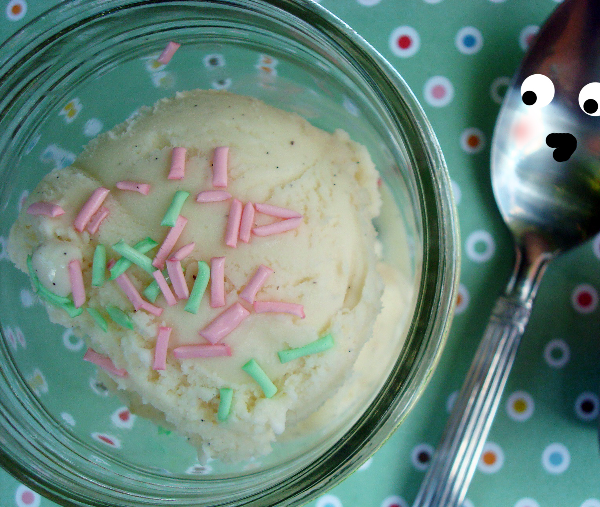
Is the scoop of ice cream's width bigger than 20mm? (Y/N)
Y

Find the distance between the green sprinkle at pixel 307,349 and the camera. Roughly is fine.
The camera sees the green sprinkle at pixel 307,349 at a depth of 109mm.

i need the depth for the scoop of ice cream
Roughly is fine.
In this image, the depth of the scoop of ice cream is roughly 110mm.

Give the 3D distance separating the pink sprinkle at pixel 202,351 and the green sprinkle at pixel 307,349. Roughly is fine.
The distance of the pink sprinkle at pixel 202,351 from the green sprinkle at pixel 307,349 is about 17mm.

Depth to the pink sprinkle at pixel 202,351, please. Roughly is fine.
Seen from the camera, the pink sprinkle at pixel 202,351 lies at a depth of 108mm.

